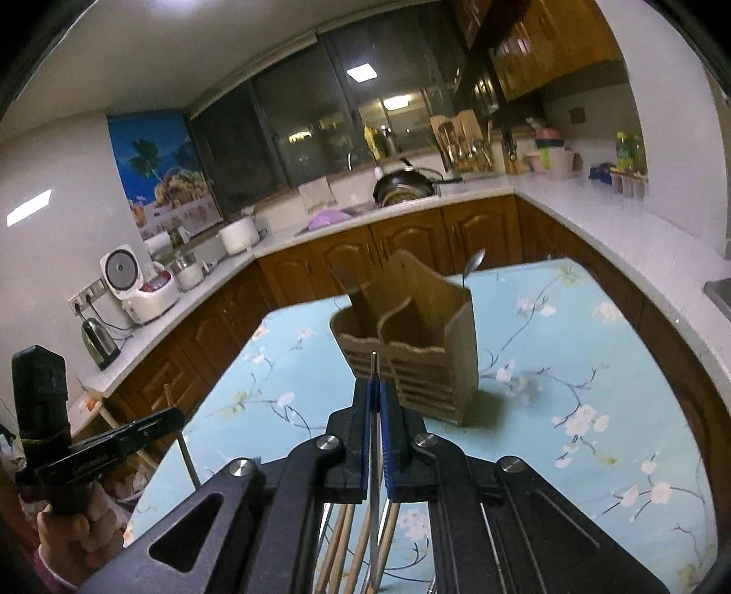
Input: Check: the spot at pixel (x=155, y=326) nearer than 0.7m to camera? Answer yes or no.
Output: No
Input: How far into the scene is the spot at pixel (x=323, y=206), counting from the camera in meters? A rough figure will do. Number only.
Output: 1.8
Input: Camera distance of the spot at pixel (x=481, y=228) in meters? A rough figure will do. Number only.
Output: 1.2
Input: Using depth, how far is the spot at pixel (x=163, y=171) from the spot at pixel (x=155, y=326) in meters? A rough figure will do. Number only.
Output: 1.4
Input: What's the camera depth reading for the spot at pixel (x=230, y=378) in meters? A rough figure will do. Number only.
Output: 0.5
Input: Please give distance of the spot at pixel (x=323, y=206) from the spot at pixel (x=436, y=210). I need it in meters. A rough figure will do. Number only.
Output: 0.9
